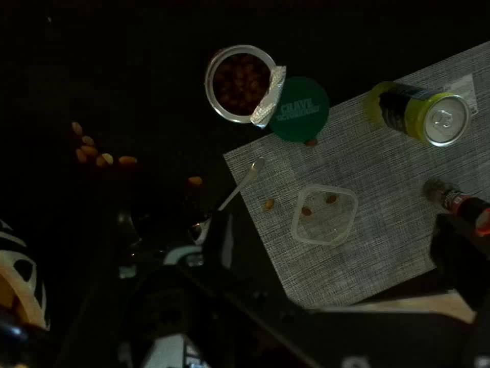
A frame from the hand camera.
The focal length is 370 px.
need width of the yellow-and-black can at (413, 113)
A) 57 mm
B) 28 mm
A) 57 mm
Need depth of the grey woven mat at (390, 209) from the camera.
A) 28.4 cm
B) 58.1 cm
B) 58.1 cm
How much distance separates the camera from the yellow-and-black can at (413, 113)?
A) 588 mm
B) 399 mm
B) 399 mm
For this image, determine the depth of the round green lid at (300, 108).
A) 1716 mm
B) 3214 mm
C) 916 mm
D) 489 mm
D) 489 mm
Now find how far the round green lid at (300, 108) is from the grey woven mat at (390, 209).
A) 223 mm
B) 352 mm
A) 223 mm
